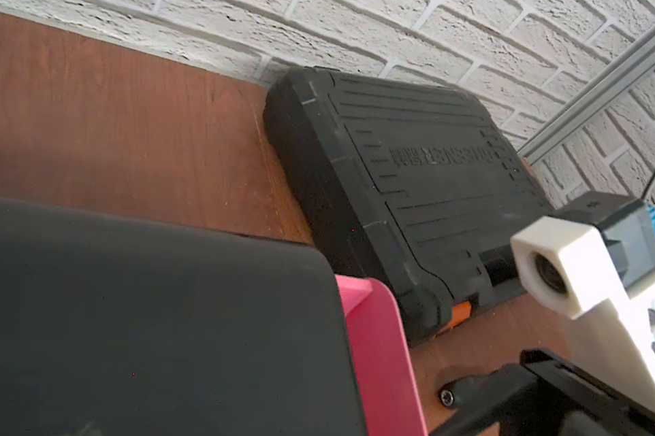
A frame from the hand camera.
The gripper needs to line up with the black tool case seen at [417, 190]; what side-to-side move does that take, in centimetres?

Just about 7.9 centimeters right.

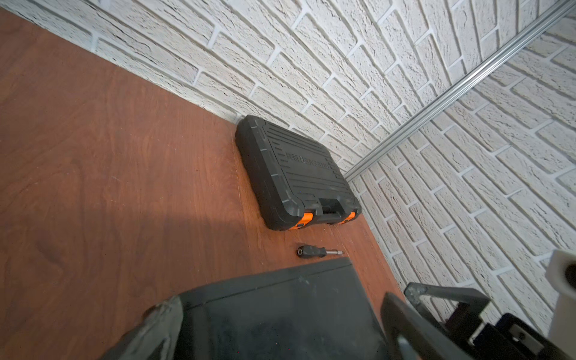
The gripper needs to line up with the black tool case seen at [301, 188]; what side-to-side move does that take, in centimetres?

Just about 3.9 centimeters right.

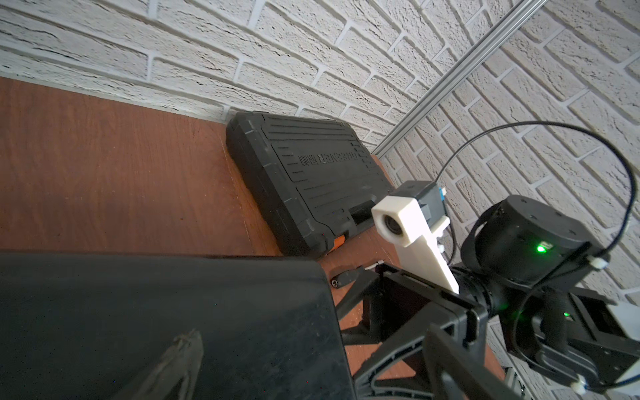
The gripper needs to line up with the black tool case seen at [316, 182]; what side-to-side move does that take, in centimetres?

Just about 0.3 centimeters right.

